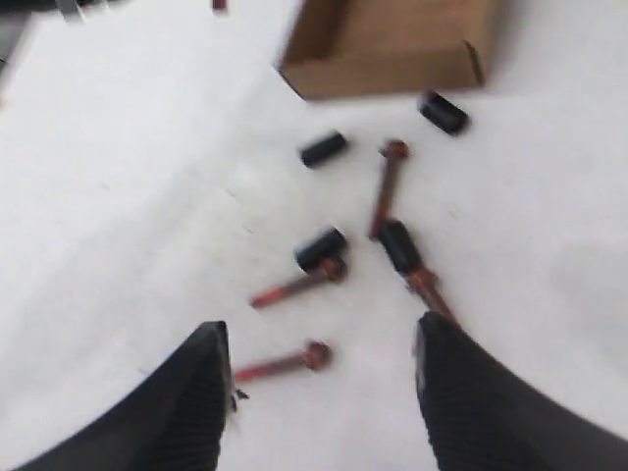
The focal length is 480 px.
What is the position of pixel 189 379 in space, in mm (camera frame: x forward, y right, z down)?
(88, -23, 30)

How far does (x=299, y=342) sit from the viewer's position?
0.37m

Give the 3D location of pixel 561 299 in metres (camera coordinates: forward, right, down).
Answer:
(0.314, 0.157, 0.055)

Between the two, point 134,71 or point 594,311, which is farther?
point 134,71

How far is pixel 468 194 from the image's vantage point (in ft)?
1.22

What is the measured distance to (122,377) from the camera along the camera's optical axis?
437mm

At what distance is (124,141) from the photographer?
2.134 ft

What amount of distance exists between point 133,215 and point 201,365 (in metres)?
0.50

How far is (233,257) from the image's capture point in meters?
0.45

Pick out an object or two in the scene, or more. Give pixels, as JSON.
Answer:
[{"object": "bare bolt", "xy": [286, 362]}]

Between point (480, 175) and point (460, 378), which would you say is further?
point (480, 175)

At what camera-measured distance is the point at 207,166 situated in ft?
1.76

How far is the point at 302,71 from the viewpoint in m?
0.46

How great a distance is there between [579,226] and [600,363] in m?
0.09

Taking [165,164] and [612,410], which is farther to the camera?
[165,164]

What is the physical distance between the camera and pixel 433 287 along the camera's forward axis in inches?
13.17

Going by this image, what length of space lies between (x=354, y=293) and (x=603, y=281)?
16.6 cm

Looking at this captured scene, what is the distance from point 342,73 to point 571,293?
0.26 m
